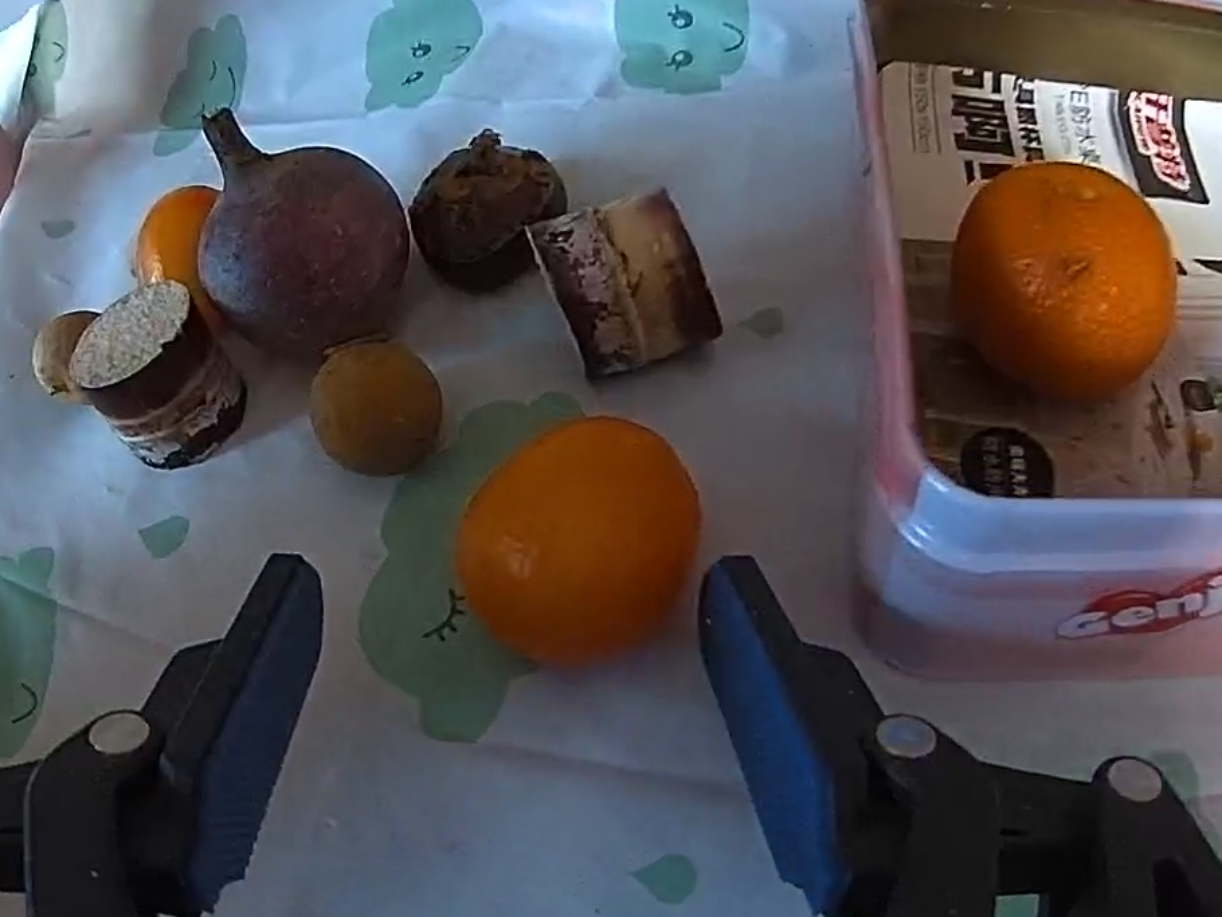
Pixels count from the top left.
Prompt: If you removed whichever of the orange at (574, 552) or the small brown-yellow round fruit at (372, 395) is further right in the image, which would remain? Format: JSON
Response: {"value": "the small brown-yellow round fruit"}

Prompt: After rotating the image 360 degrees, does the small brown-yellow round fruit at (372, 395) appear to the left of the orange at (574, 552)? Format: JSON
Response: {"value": "yes"}

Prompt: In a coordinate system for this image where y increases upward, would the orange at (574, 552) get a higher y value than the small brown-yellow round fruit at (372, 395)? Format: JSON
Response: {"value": "no"}

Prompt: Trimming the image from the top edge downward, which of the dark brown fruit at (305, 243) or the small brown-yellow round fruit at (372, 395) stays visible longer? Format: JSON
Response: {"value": "the small brown-yellow round fruit"}

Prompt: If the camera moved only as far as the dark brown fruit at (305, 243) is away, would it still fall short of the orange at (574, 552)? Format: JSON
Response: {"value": "no"}

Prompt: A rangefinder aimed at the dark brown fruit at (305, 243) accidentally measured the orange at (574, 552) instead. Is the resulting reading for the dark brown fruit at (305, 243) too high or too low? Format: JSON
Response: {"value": "too low"}

